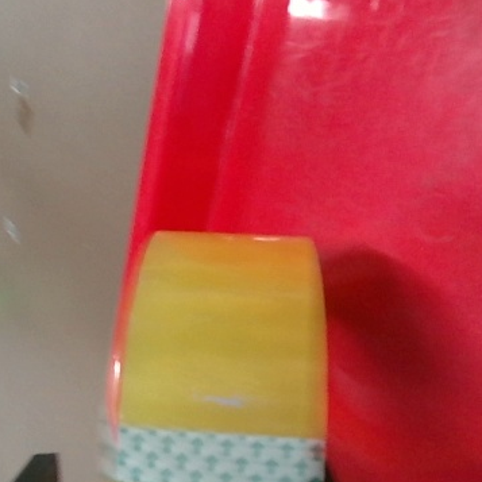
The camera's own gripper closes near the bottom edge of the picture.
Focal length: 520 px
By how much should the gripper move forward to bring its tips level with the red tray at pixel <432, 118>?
About 1.5 centimetres

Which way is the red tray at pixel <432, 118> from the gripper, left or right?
Right

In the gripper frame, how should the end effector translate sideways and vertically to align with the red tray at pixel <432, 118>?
Right 8.0 centimetres; up 11.3 centimetres

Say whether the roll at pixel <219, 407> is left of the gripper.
No

